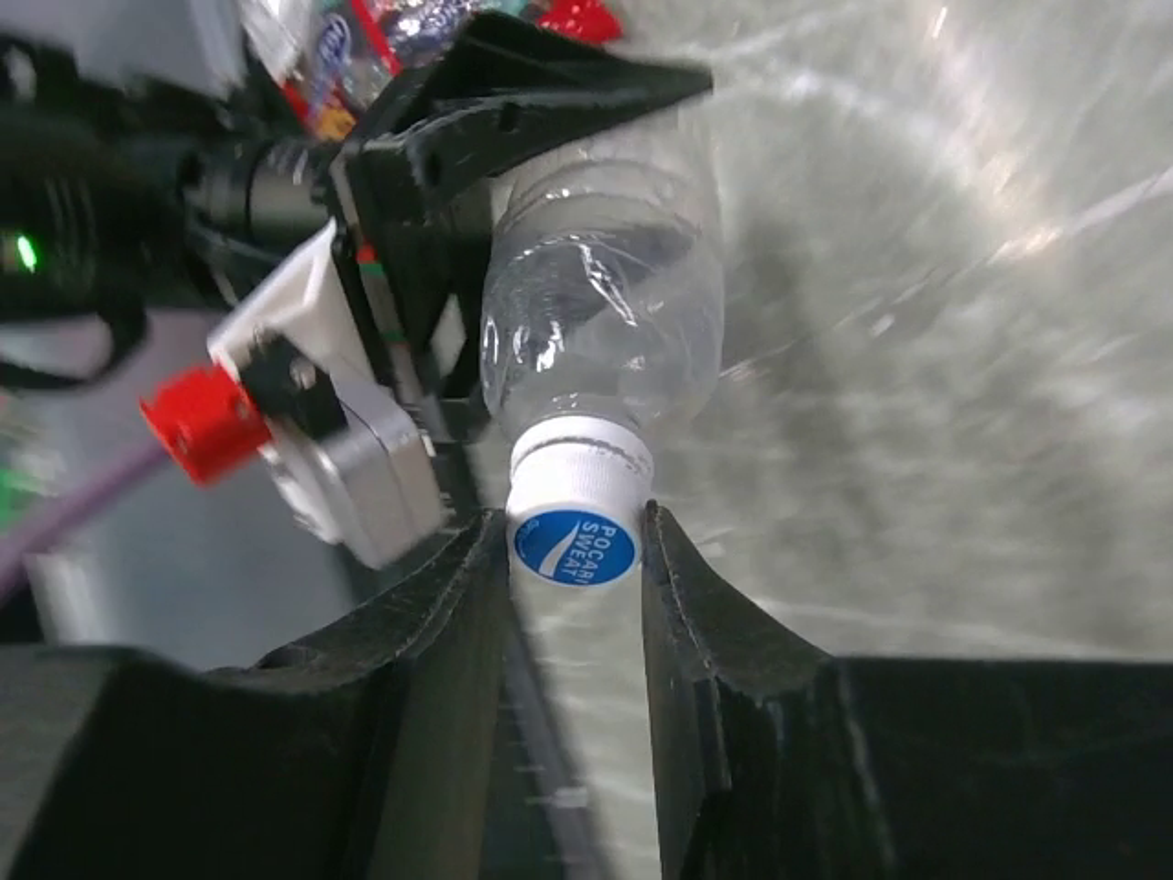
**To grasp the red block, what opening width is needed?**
roughly 0.02m

